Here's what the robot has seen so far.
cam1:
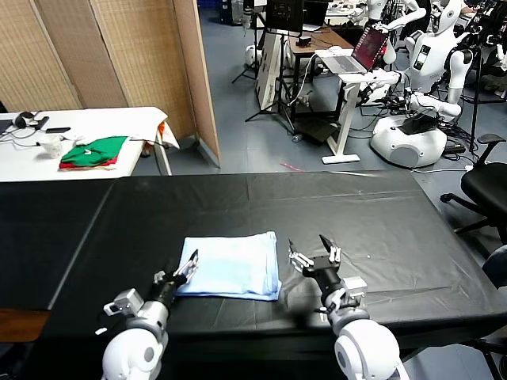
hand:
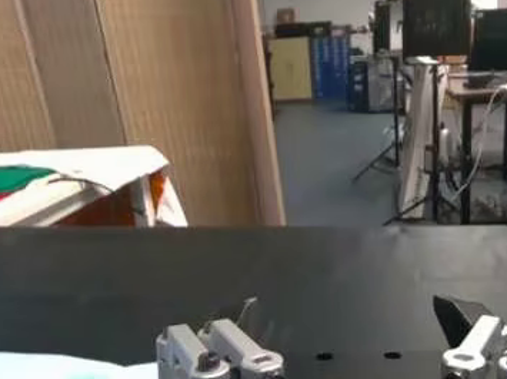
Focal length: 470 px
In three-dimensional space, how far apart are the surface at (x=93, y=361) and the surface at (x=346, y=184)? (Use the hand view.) Approximately 3.08 m.
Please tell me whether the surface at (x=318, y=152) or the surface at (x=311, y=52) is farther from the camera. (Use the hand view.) The surface at (x=311, y=52), by depth.
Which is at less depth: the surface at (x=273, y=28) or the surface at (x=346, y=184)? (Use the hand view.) Looks like the surface at (x=346, y=184).
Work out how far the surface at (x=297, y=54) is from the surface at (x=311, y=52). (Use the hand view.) Looks like 0.20 m.
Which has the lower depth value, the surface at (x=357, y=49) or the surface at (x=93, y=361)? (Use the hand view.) The closer one is the surface at (x=93, y=361).
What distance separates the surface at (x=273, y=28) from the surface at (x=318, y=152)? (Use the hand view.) About 2.91 m.
